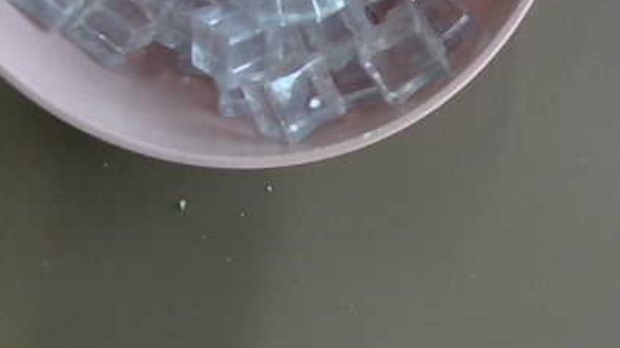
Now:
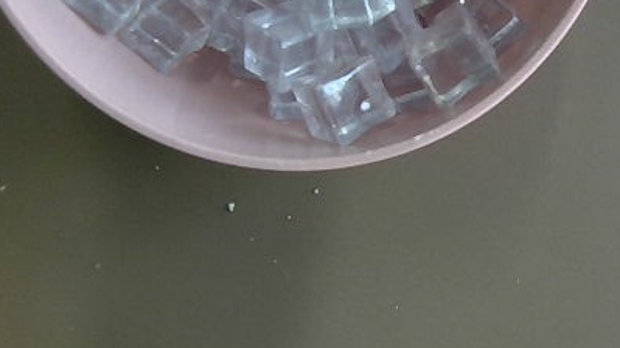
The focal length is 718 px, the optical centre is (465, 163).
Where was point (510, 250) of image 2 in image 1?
[464, 246]
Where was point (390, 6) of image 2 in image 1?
[339, 3]
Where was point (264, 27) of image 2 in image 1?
[212, 23]
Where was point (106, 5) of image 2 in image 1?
[48, 0]
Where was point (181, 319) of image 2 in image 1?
[131, 319]
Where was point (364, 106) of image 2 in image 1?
[313, 103]
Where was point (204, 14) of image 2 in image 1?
[150, 10]
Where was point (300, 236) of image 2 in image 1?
[253, 234]
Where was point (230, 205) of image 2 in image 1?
[181, 203]
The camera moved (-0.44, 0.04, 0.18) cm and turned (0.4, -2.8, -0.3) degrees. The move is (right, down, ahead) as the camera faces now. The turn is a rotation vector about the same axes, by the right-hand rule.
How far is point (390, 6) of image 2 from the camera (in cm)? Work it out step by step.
Same point in image 1: (339, 3)
Lens distortion: small
Corrected for the turn = (339, 3) rotated by (-0.4, 2.8, 0.3) degrees = (376, 9)
Shift in x = 376 - 390 = -14 px
Pixels from centre = 376 - 465 = -89 px
Depth = (focal length * move right - pixels from centre * move ahead) / shift = (718 * (-0.44) - (-89) * 0.18) / (-14) = (-315.92 - (-16.02)) / (-14) = -299.9 / (-14) = 21.4 cm
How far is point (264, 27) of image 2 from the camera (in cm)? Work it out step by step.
Same point in image 1: (212, 23)
Lens distortion: small
Corrected for the turn = (212, 23) rotated by (-0.4, 2.8, 0.3) degrees = (252, 29)
Shift in x = 252 - 264 = -12 px
Pixels from centre = 252 - 465 = -213 px
Depth = (focal length * move right - pixels from centre * move ahead) / shift = (718 * (-0.44) - (-213) * 0.18) / (-12) = (-315.92 - (-38.34)) / (-12) = -277.58 / (-12) = 23.1 cm
